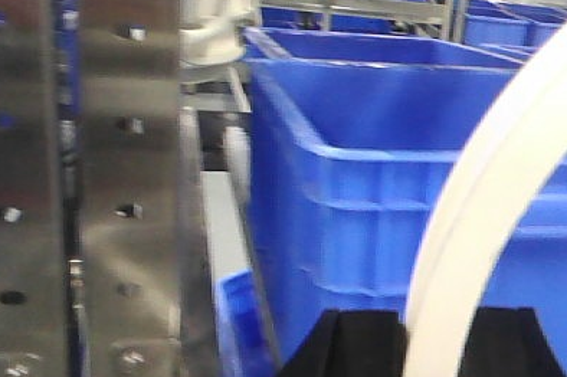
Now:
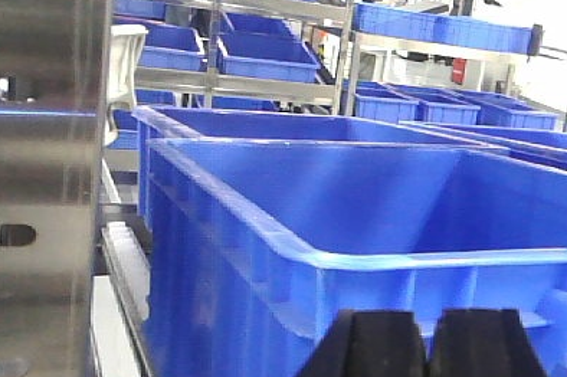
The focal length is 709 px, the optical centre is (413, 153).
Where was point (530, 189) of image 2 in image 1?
out of view
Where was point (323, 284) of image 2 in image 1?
[330, 169]
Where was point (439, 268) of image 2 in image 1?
[408, 162]
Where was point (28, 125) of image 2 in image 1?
[137, 57]
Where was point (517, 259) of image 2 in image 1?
hidden
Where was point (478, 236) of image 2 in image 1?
hidden
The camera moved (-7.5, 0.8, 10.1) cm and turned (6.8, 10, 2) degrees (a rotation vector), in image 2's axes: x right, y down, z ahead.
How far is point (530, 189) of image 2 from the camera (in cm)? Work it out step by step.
Same point in image 1: out of view, so can't triangulate
Depth by eye: about 64.0 cm
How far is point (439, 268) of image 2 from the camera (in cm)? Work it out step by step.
Same point in image 1: (408, 162)
Lens distortion: small
Corrected for the turn = (408, 162) rotated by (-6.8, -10, -2) degrees = (284, 250)
Disparity in x = 284 - 439 = -155 px
Pixels from centre = 284 - 413 = -129 px
Depth = (focal length * move right - pixels from centre * move ahead) / disparity = (709 * (-7.5) - (-129) * 10.1) / (-155) = (-5317.5 - (-1302.9)) / (-155) = -4014.6 / (-155) = 25.9 cm
